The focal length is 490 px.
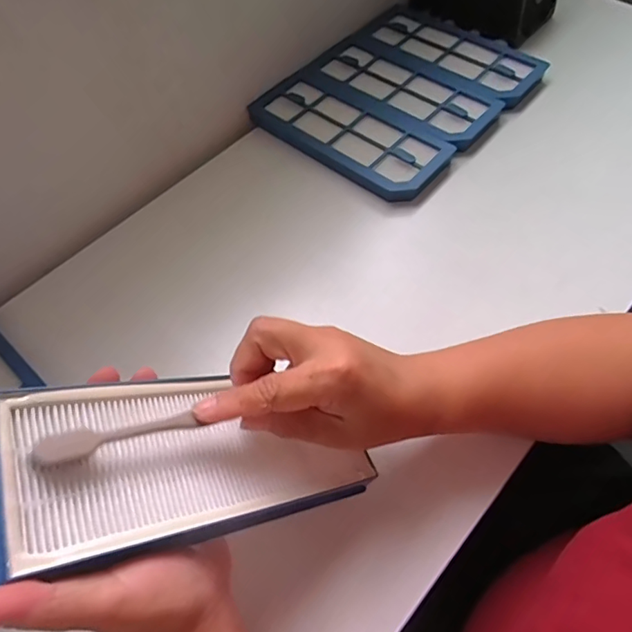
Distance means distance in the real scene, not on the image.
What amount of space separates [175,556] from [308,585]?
0.390 feet

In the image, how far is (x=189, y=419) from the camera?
24.5cm

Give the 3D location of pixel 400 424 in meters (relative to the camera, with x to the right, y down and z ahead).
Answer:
(0.046, 0.060, 0.269)

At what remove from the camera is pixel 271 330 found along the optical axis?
25.6cm

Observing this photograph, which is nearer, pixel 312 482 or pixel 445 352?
pixel 312 482

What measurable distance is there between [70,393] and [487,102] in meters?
0.490

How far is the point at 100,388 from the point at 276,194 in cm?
35.2

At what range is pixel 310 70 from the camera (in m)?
0.547

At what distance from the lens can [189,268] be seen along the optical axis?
61.0 cm

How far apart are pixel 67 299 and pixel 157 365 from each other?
134 millimetres

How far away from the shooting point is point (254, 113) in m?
0.526

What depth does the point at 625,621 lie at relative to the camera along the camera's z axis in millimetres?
216

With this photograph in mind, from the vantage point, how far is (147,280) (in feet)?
2.001

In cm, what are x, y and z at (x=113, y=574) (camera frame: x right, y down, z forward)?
(-8.5, 10.8, 20.4)

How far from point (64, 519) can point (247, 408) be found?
90 mm

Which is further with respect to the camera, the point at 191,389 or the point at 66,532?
the point at 191,389

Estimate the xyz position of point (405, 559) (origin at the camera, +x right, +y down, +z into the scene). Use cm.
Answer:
(5.9, 16.0, 32.1)

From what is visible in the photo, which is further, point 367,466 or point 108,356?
point 108,356

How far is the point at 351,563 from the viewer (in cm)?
31.9

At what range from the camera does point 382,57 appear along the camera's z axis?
0.570 meters

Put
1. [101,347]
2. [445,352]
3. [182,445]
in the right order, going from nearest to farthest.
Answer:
[182,445]
[445,352]
[101,347]

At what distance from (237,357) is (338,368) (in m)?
0.056

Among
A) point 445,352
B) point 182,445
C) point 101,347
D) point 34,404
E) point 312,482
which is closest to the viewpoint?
point 34,404
